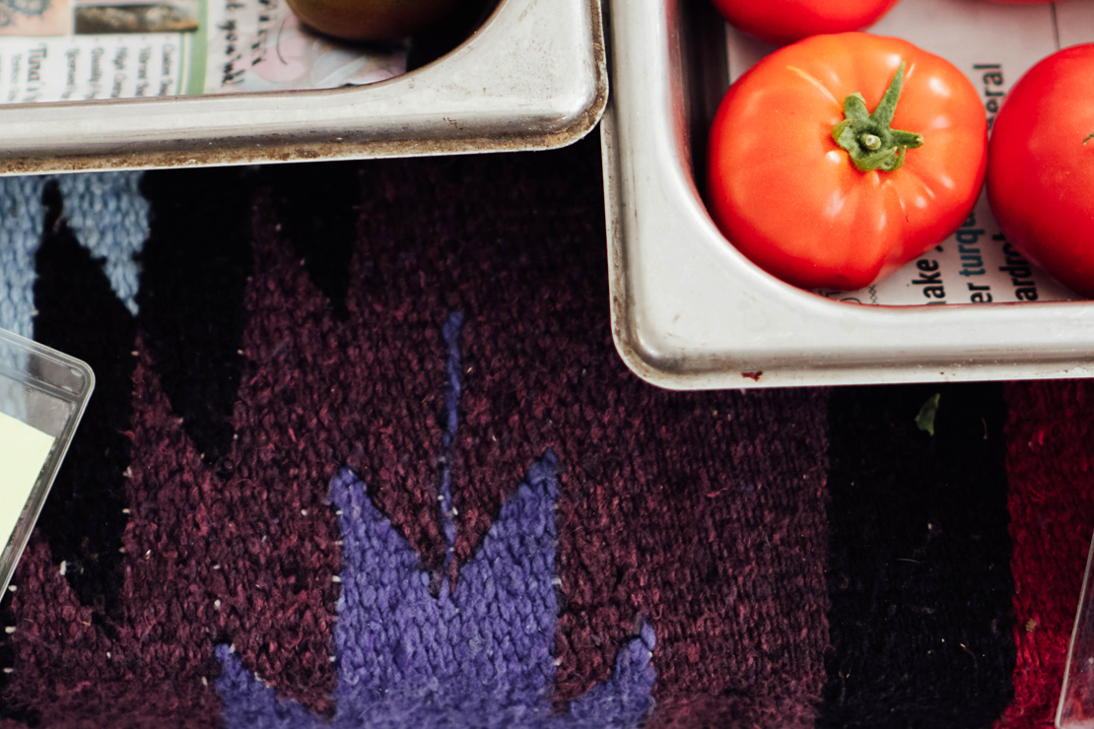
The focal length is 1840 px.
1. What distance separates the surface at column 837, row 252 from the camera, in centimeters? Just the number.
39.7
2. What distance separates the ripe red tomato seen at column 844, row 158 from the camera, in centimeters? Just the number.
39.4
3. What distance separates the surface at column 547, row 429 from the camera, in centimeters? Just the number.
44.9
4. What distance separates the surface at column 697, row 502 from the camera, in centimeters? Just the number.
44.5
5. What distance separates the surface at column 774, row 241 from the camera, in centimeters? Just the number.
39.9
